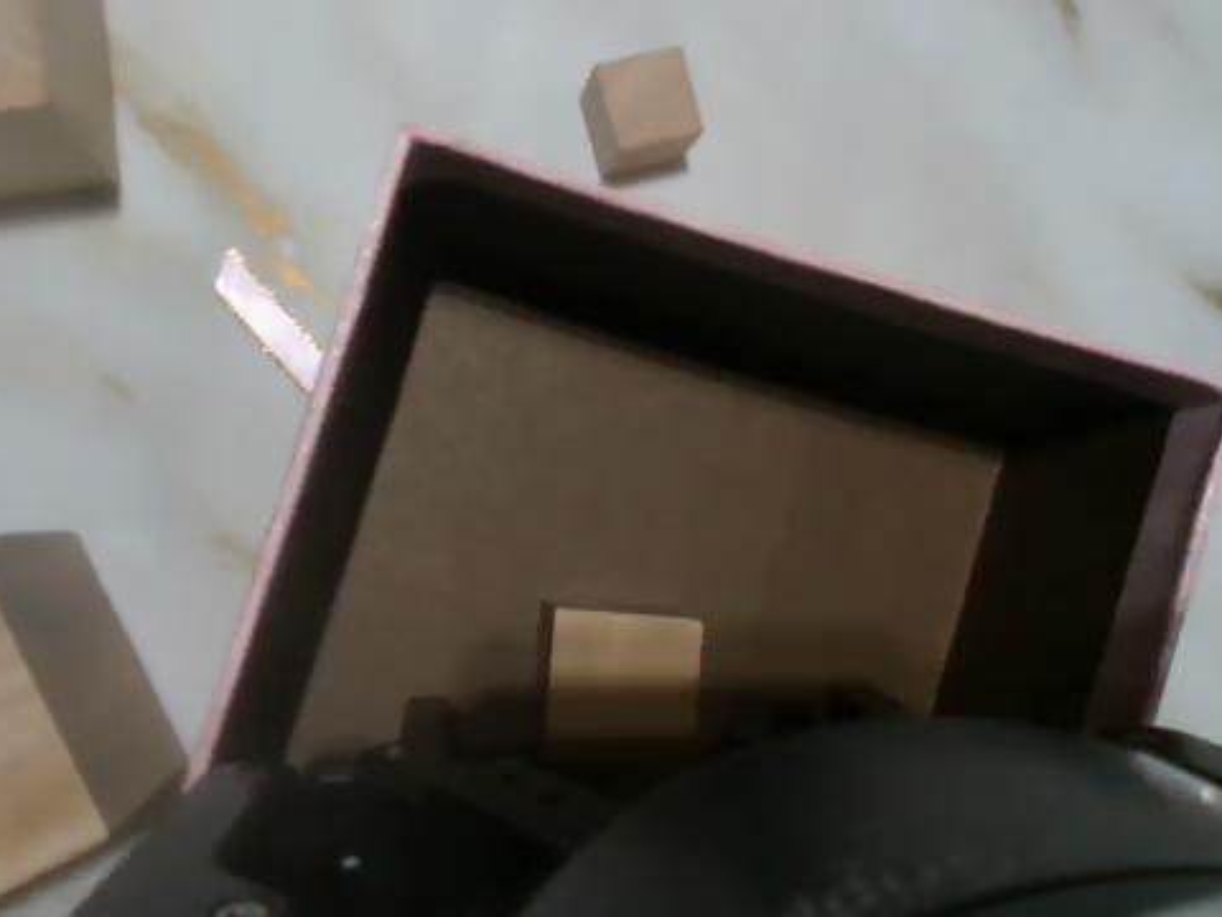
Operator: If I'm looking through this camera, how far away is the much tinier wooden cube located at <642, 115>? No need to be exact.
Robot: 24 cm
Operator: Does the much tinier wooden cube located at <642, 115> fit in 1.2 cm of space side to side?
Robot: no
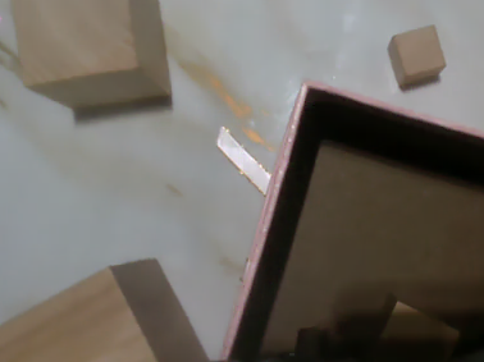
Operator: If I'm looking through this camera, how far away is the much tinier wooden cube located at <415, 53>? No need to be exact.
Robot: 26 cm
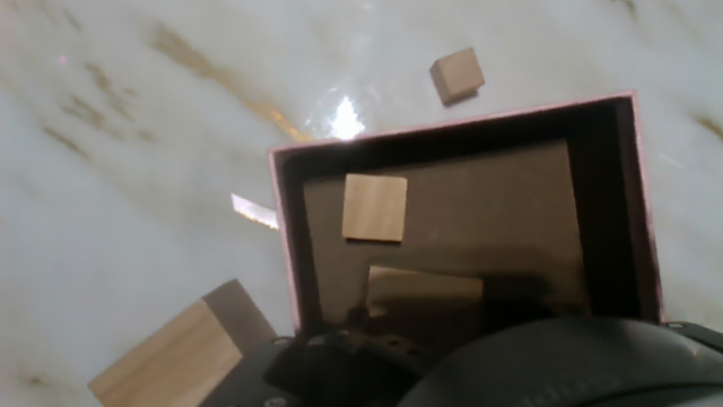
Operator: If I'm looking through this camera, how far away is the small wooden cube located at <375, 193>? No need to be exact.
Robot: 24 cm
